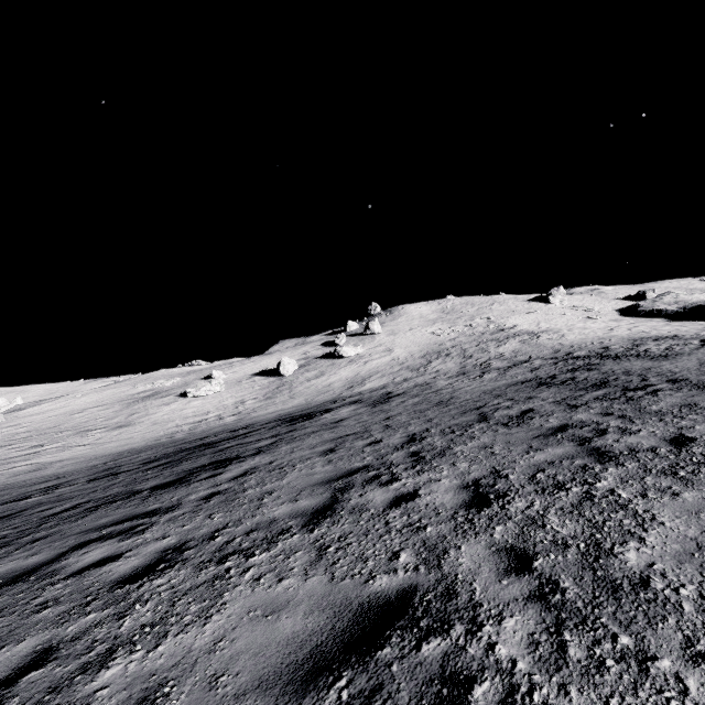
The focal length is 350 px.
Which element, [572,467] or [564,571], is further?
[572,467]

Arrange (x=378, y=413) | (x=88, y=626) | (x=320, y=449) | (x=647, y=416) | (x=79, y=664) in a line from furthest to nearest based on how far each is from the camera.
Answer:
(x=378, y=413)
(x=320, y=449)
(x=647, y=416)
(x=88, y=626)
(x=79, y=664)

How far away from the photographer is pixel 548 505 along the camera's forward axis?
3.93 m

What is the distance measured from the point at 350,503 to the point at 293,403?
80.3 ft

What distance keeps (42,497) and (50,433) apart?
86.9 feet

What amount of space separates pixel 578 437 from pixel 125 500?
9468mm

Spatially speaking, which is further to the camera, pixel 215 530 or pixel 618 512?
pixel 215 530

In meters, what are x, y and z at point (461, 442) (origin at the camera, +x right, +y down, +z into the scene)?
(2.28, 1.88, 7.39)

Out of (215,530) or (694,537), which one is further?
(215,530)

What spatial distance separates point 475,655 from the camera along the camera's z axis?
2176 millimetres

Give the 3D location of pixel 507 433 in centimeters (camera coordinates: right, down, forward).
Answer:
(324, 169, 738)

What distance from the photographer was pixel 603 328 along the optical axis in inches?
1393

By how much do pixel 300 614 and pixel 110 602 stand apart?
2.23 metres

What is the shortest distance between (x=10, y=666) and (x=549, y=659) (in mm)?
4106

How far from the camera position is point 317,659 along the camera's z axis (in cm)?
238

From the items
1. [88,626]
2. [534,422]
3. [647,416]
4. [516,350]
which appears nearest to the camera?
[88,626]

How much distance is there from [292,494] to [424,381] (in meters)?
19.6

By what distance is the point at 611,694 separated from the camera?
1.80 meters

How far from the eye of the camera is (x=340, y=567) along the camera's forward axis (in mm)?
3453

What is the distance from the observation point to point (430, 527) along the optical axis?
12.9ft

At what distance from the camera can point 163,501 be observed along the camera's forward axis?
7219 mm

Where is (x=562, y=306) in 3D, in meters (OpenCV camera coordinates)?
(35.46, -7.72, 59.56)

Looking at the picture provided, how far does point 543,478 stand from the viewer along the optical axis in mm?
4680
